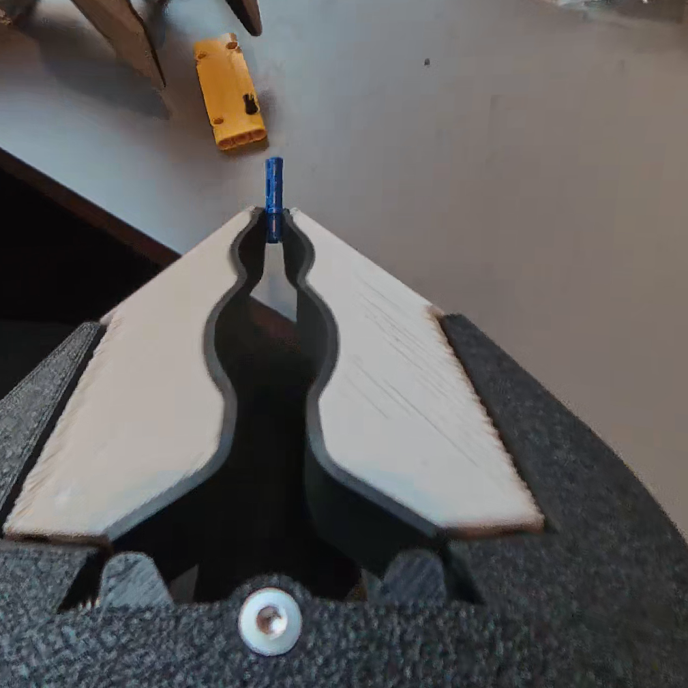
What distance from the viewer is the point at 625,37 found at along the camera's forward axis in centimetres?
24.8

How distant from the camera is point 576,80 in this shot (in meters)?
0.240

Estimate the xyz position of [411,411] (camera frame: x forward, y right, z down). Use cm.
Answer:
(8.3, 0.9, 0.9)

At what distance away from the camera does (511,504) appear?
7.3 cm

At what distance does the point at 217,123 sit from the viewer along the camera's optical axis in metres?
0.237

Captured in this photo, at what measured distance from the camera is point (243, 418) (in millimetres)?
281

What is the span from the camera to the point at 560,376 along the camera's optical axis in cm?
19.2

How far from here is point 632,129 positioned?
8.99 inches

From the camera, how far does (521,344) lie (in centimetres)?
19.7

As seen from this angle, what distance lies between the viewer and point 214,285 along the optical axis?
0.102 meters
